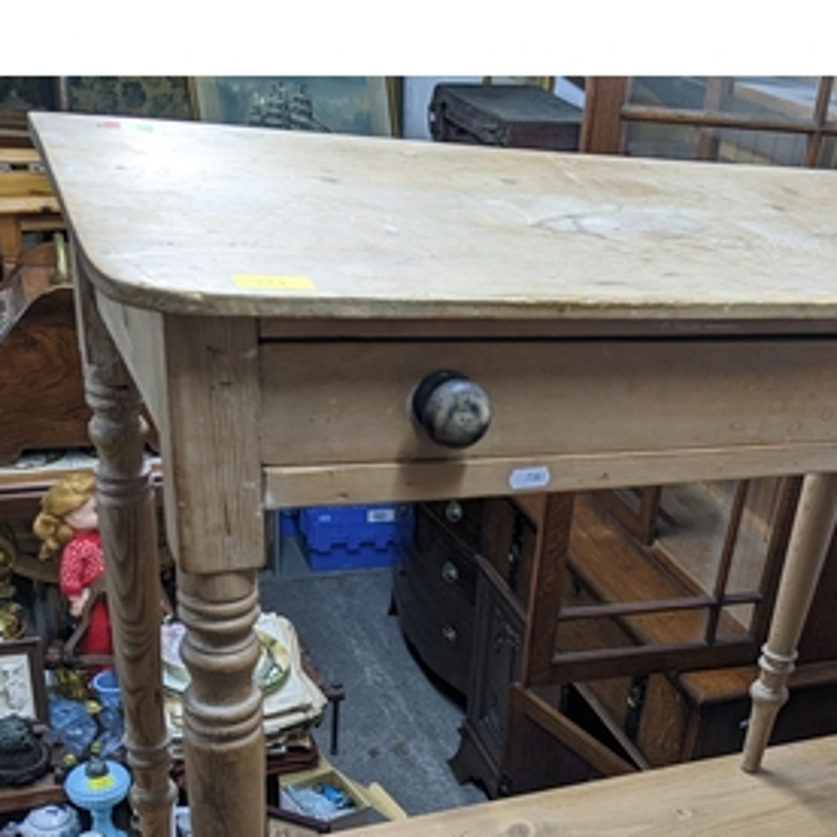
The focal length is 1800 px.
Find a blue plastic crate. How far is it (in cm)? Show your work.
Pixel: (353, 535)
Opposite edges: (304, 544), (410, 523)
Apparent size = sqrt((410 - 304)^2 + (544 - 523)^2) = 108 px
True size ≈ 25.5 cm
Depth = focal length * true size / apparent size = 1800 * 25.5 / 108 = 425.0 cm
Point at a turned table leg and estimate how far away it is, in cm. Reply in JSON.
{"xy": [222, 699], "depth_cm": 149.3}
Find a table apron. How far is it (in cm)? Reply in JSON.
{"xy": [677, 407], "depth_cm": 156.4}
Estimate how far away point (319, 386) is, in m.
1.43
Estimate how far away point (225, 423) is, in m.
1.41
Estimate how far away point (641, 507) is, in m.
3.04
